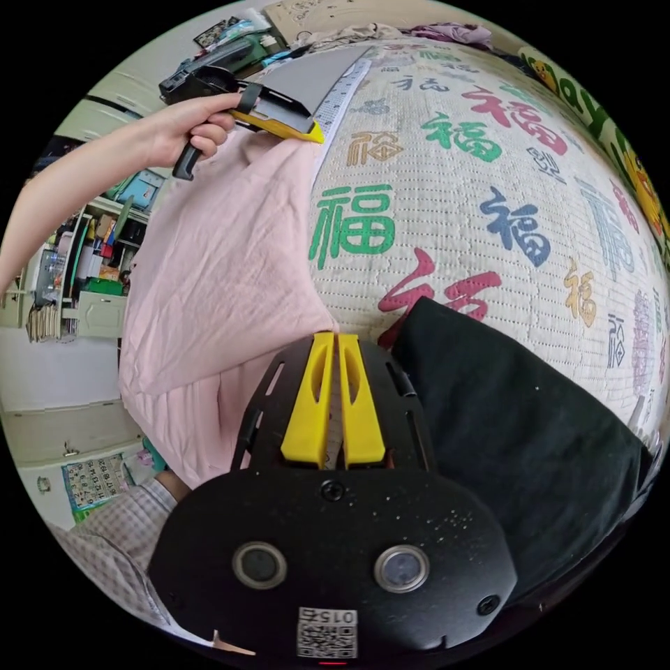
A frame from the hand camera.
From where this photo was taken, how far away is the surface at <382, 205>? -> approximately 17.1 centimetres
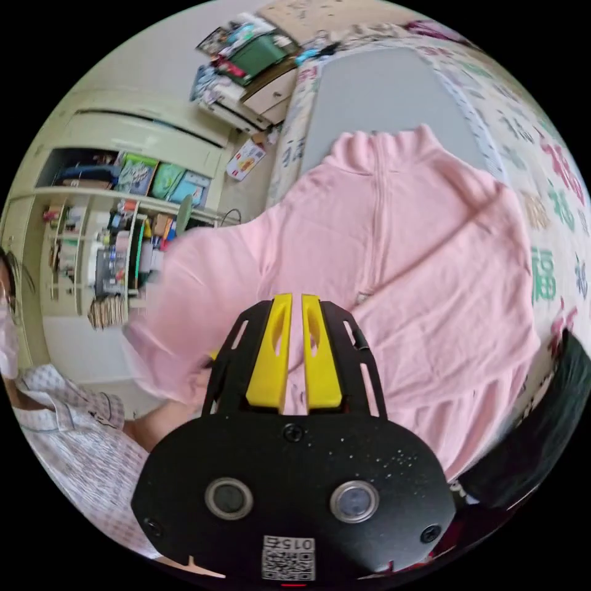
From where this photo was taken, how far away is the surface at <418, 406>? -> approximately 23.4 centimetres
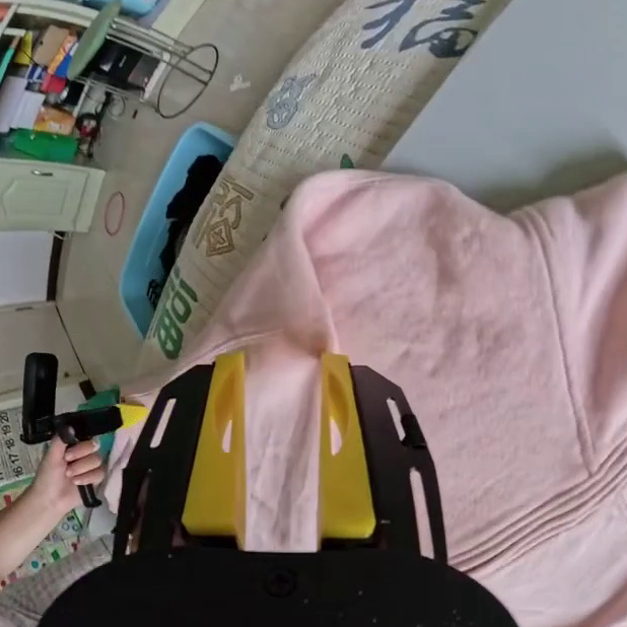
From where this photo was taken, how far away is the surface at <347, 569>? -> approximately 4.0 centimetres
